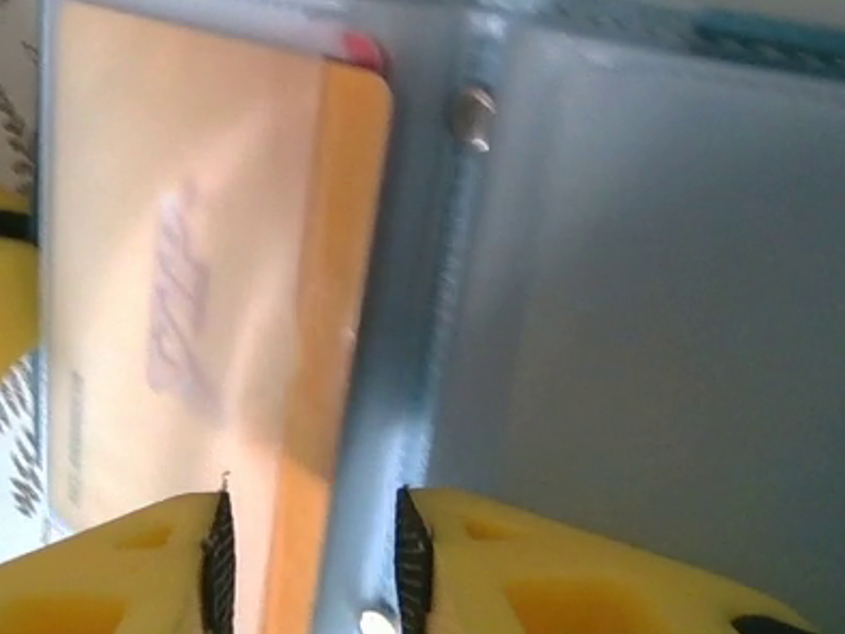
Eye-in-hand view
Input: To check whether a tray fits between them, you run a ruler from the wallet toward the orange VIP card at <217, 161>. Which way in the picture does it point, right or left?
1. left
2. right
Output: 1.
Input: Suppose someone at the camera is told the orange VIP card at <217, 161> is leftward of the wallet. Were they told the truth?
1. no
2. yes
Output: 2.
